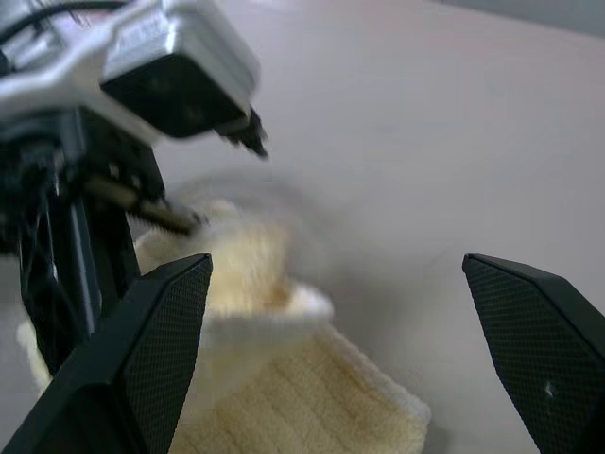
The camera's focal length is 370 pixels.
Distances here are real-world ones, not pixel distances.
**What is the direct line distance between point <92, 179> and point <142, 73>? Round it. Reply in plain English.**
Approximately 0.04 m.

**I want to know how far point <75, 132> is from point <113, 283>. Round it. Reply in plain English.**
That's roughly 0.06 m.

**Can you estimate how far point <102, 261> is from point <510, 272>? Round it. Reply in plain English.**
I'd say 0.12 m.

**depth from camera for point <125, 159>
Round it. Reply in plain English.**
Around 0.15 m.

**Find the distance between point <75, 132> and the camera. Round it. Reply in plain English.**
Maybe 0.13 m.

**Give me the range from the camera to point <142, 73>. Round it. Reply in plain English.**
Depth: 0.13 m.

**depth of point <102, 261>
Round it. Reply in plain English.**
Depth: 0.12 m.

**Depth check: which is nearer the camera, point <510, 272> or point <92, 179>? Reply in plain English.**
Point <510, 272> sits closer.

